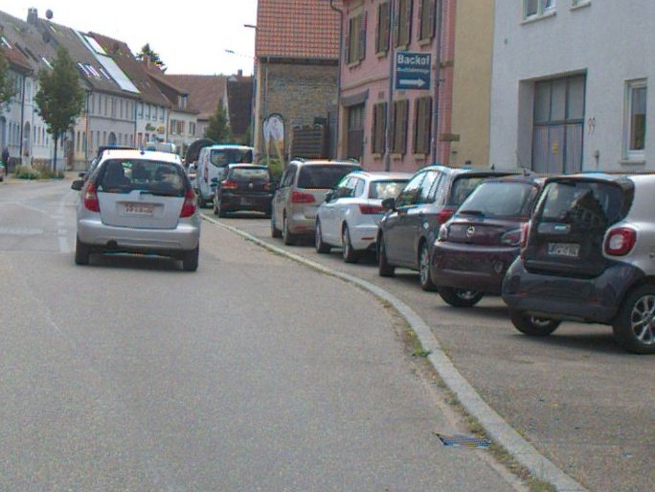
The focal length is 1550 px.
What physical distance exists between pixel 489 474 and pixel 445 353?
16.9 feet

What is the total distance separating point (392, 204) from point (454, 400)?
11366 millimetres

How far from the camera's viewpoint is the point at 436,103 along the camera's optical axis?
1680 inches

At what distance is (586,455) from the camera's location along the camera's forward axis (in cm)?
874

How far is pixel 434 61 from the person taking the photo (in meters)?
43.5

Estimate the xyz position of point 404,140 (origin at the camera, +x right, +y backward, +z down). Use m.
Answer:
(2.26, -46.45, -2.99)

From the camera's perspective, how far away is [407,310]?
56.8 ft

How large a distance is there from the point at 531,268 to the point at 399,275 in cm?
810

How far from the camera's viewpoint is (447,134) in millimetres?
42188

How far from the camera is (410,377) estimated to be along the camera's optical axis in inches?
466

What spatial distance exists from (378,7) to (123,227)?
31.5 metres

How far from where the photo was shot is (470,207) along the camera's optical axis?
1756 centimetres

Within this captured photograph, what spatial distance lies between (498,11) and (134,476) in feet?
99.0

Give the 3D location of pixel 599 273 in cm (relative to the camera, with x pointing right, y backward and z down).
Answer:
(241, -1428, 23)

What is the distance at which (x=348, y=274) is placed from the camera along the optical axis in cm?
2308

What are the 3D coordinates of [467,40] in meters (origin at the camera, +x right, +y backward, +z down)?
(3.73, -42.13, -5.27)

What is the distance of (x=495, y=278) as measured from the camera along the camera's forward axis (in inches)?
666
